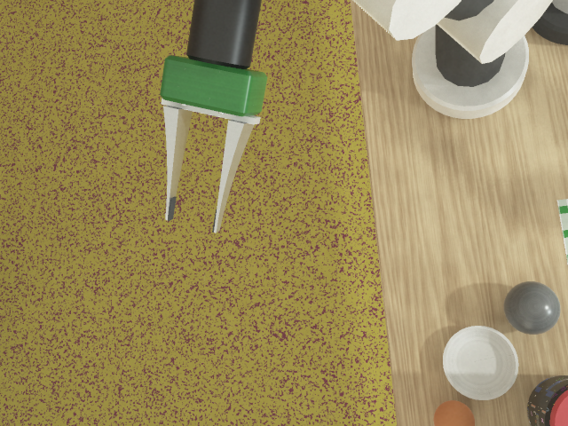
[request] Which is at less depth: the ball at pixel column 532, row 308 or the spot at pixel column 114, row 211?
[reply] The ball at pixel column 532, row 308
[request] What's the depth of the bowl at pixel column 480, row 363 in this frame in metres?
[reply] 0.710 m
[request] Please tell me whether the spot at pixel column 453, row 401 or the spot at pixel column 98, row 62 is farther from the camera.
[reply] The spot at pixel column 98, row 62
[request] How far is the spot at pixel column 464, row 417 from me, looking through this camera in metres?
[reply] 0.669 m
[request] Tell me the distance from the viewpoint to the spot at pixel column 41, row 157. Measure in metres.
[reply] 1.744 m
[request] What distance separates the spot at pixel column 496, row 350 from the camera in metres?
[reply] 0.708 m
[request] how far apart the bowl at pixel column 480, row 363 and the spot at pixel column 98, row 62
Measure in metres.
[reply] 1.407 m
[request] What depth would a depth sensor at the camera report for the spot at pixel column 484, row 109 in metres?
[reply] 0.742 m
